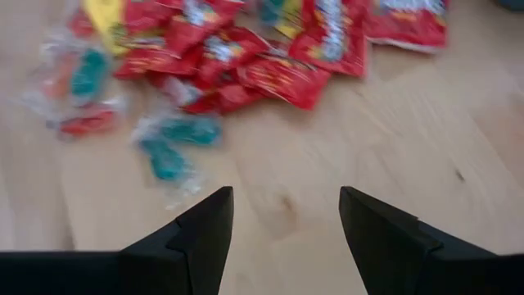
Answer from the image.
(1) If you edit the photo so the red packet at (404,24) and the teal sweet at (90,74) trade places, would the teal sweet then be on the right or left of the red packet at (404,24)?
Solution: right
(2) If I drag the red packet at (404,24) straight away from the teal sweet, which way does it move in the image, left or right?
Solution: right
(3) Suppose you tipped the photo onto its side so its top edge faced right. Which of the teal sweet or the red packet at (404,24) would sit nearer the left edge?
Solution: the teal sweet
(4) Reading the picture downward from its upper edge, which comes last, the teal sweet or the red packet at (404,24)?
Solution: the teal sweet
